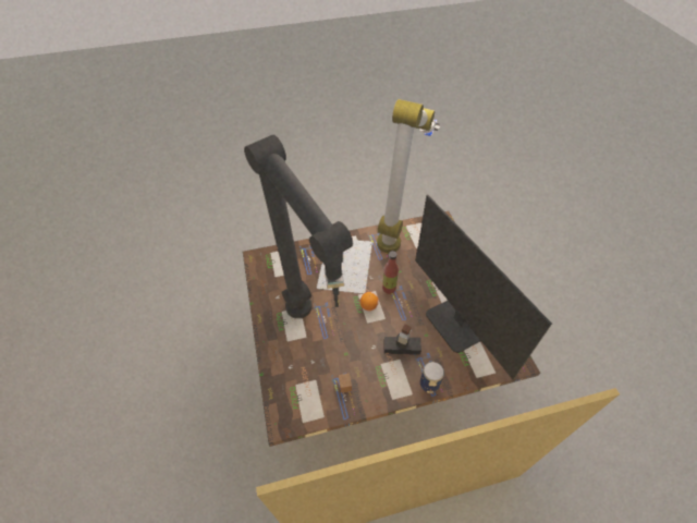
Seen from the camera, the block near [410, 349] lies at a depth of 1.67 meters.
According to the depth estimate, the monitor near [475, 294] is 1.54 meters from the camera.
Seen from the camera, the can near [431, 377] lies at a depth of 1.52 meters.
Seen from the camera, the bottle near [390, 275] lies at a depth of 1.77 meters.
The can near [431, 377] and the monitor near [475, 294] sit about 0.33 meters from each other.
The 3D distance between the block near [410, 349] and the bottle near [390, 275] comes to 0.30 meters.
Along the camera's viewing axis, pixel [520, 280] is 2.73 meters out.
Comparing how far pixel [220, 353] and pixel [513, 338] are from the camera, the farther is pixel [220, 353].
